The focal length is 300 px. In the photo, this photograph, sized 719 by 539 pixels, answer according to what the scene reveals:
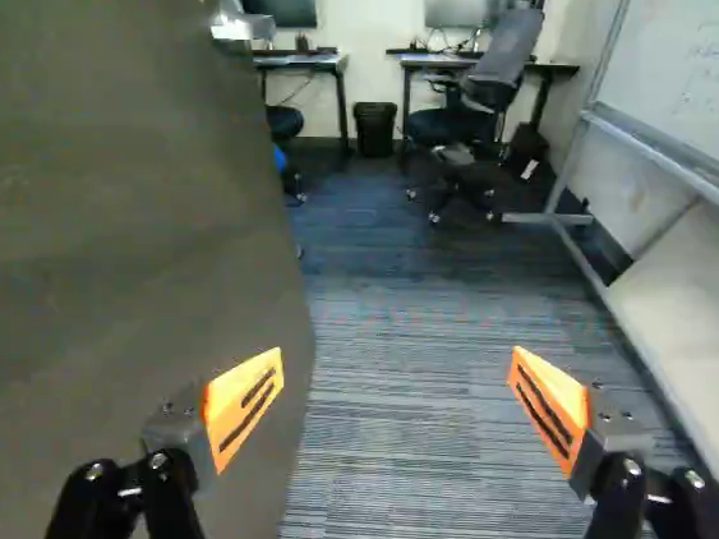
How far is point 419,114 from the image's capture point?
1.818 meters

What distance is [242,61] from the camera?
0.629 m

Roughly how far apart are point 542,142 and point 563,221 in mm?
875

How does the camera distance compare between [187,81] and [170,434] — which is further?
[187,81]

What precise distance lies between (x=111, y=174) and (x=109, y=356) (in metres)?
0.186

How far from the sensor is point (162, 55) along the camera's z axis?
0.415 metres

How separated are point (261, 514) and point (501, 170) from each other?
106.84 inches

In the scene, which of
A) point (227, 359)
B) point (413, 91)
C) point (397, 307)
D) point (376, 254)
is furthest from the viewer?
point (413, 91)

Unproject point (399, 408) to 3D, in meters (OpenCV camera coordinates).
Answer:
(0.135, 0.472, 1.001)

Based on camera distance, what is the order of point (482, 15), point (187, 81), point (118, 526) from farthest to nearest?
point (482, 15) > point (187, 81) > point (118, 526)

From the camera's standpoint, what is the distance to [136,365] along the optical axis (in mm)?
361

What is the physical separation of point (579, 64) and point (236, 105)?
245.6cm

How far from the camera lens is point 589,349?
1113 mm

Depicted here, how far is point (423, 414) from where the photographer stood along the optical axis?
3.197 feet

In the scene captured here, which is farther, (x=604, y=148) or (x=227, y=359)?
(x=604, y=148)

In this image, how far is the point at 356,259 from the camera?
1.653m

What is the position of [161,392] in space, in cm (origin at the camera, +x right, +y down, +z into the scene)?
(-24.7, 15.5, 39.7)

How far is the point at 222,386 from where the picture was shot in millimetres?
141

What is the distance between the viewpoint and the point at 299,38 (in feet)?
8.189

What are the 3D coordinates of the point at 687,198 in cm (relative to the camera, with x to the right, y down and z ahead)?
(130.7, -28.7, 107.8)

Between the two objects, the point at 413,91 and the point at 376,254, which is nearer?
the point at 376,254

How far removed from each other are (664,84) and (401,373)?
134.7 centimetres

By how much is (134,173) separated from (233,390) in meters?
0.338
